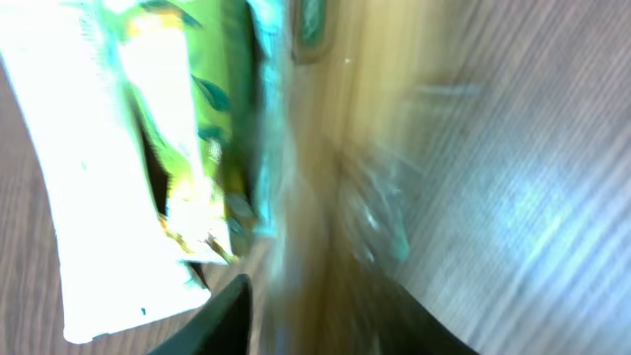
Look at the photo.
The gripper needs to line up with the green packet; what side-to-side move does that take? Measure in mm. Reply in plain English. Centering the tool tip on the green packet calls for a sideways translation of 52 millimetres to the left.
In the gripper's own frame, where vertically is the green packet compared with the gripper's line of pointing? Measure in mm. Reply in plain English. The vertical component of the green packet's offset from the gripper axis, in the wrist image, is 68 millimetres up.
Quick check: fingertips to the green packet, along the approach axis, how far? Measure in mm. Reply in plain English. The gripper's remaining advance to be level with the green packet is 68 millimetres.
